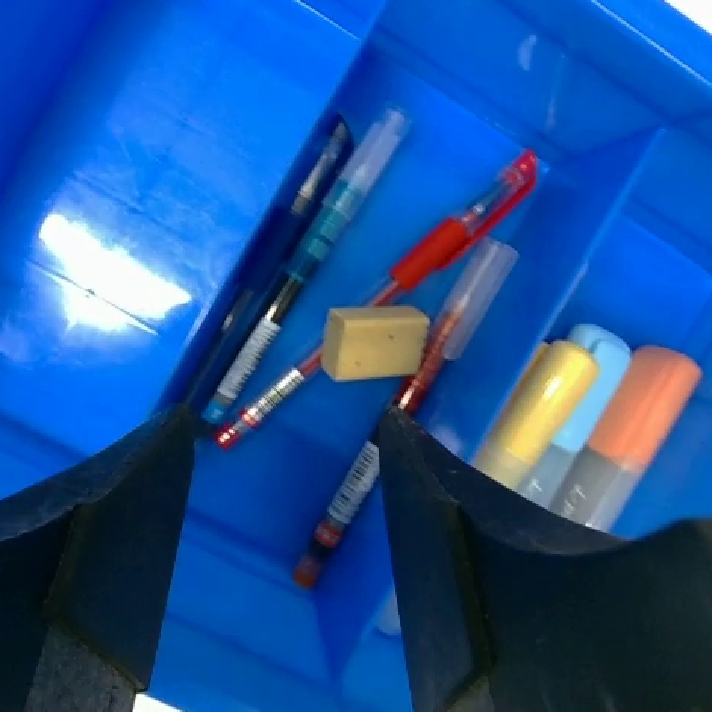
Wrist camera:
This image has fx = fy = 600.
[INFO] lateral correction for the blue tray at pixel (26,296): Left
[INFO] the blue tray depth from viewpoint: 7.8 in
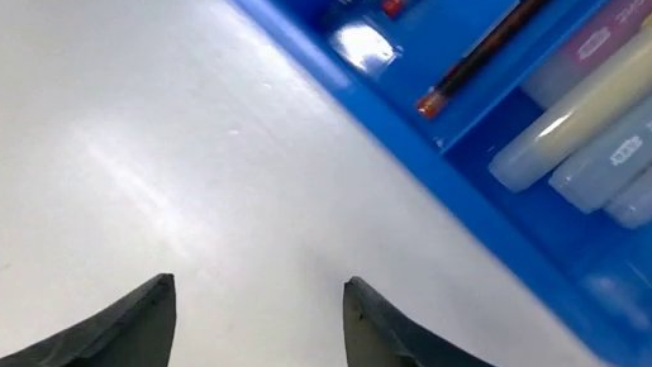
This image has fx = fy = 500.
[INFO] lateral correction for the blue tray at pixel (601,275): Right
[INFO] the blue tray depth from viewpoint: 8.4 in
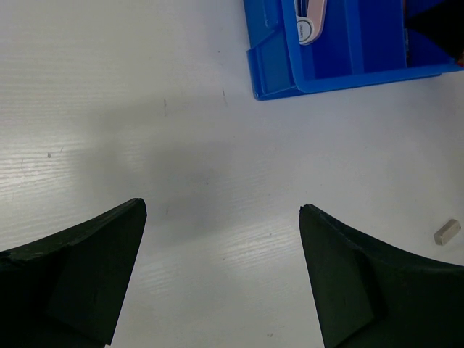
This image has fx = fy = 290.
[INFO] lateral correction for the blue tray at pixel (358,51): Right
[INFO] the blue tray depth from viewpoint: 14.3 in
